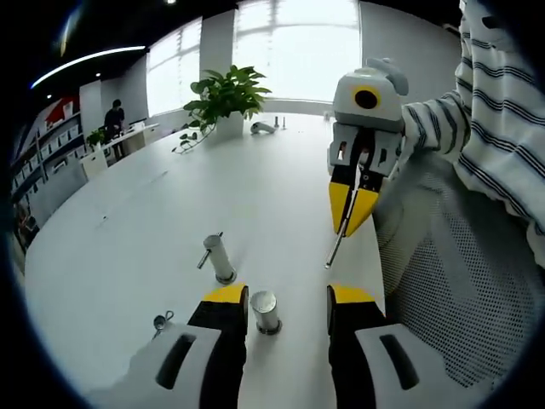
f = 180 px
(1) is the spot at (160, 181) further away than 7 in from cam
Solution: yes
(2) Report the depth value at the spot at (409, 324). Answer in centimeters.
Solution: 14.3 cm
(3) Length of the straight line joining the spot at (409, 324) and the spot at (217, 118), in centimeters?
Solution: 88.1 cm
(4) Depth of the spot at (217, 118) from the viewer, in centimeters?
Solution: 68.9 cm
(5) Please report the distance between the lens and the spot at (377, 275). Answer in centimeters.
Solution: 20.8 cm
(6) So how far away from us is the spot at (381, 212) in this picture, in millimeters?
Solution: 308 mm
